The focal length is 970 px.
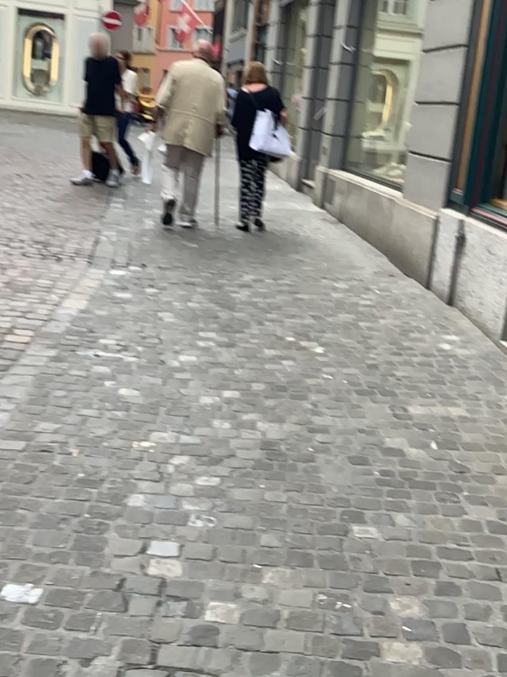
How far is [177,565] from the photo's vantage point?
2773mm

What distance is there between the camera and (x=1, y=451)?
11.2 ft

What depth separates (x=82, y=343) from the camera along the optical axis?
4.75 metres

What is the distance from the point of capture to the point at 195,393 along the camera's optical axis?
425cm

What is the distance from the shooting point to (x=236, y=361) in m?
4.75

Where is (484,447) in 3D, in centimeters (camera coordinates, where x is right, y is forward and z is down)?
(94, 390, 44)

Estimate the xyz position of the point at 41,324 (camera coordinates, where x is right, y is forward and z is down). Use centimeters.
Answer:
(-106, 494, -7)

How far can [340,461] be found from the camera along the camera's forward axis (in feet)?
12.0

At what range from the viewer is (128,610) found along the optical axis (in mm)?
2515

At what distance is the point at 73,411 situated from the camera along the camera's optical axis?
387 cm

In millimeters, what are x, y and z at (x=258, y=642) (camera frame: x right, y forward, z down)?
(15, 2431, 749)

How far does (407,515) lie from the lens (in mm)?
3220
